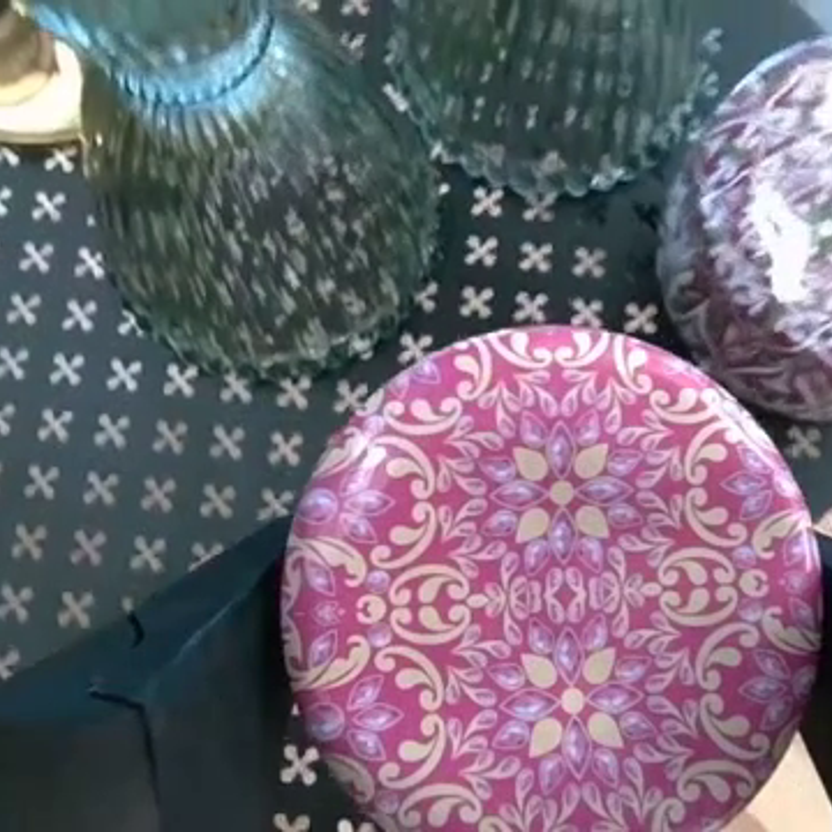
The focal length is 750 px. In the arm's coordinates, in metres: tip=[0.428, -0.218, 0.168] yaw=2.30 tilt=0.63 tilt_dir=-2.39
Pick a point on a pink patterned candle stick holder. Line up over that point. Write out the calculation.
Pink patterned candle stick holder: pixel (555, 576)
Where the gripper would land: (545, 545)
Gap right in the picture ≈ -0.001 m
Gap up in the picture ≈ -0.006 m
Picture right, in the arm's axes = (cos(yaw), sin(yaw)) = (cos(2.30), sin(2.30)) = (-0.666, 0.746)
Picture up, in the arm's axes = (-sin(yaw), cos(yaw)) = (-0.746, -0.666)
Move = gap right × picture right + gap up × picture up = -0.001 × (-0.666, 0.746) + (-0.006) × (-0.746, -0.666) = (0.005, 0.003) m
Target = tip + move = (0.428, -0.218) + (0.005, 0.003) = (0.433, -0.215) m
Distance to move = √(0.005² + 0.003²) = 0.006 m
Lined up already (within 0.02 m)? 0.006 < 0.02, so yes
